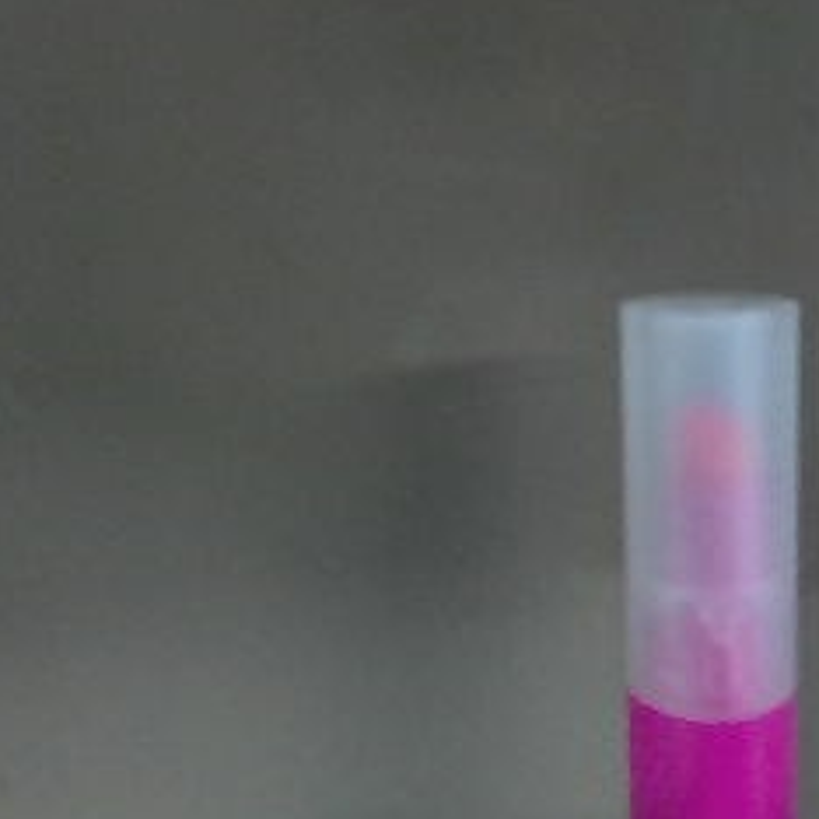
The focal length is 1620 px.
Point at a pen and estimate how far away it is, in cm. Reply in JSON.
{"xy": [708, 365], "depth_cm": 14.1}
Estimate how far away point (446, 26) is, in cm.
16.9
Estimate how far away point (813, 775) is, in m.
0.18
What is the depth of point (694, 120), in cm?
16.9
